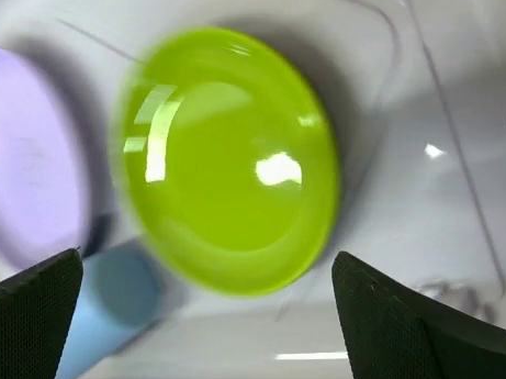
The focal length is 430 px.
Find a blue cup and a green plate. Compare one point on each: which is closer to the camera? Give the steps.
Blue cup: pixel (119, 300), depth ≈ 28.5 cm
Green plate: pixel (228, 164), depth ≈ 25.1 cm
Depths: 25.1 < 28.5
Closer to the camera: green plate
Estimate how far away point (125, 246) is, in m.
0.337
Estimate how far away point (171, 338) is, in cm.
33.4
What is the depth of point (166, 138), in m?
0.271
